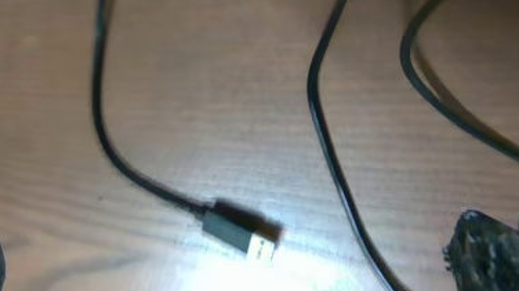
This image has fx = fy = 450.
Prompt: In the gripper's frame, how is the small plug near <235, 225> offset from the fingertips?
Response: 1.0 cm to the right; 8.0 cm down; 11.2 cm forward

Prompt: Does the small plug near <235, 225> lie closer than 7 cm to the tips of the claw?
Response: no

